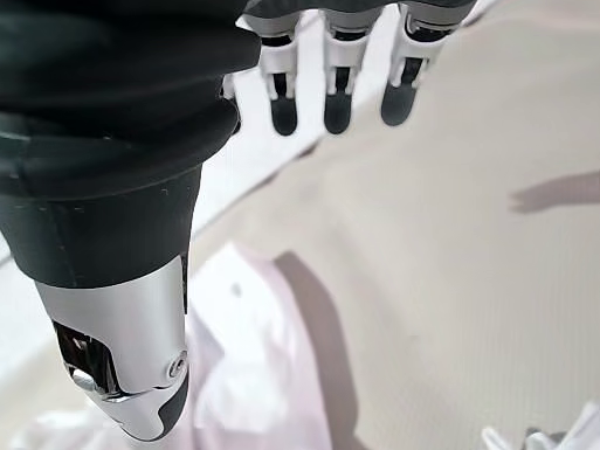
farther one between the spot at pixel x=305, y=209 and the spot at pixel x=337, y=378 - The spot at pixel x=305, y=209.
farther one between the spot at pixel x=349, y=59 and the spot at pixel x=567, y=330 - The spot at pixel x=567, y=330.
farther one between the spot at pixel x=157, y=340 and the spot at pixel x=560, y=208 - The spot at pixel x=560, y=208.
d(the spot at pixel x=567, y=330, the spot at pixel x=560, y=208) - 0.08 m.
the spot at pixel x=550, y=311 camera range - 0.20 m.
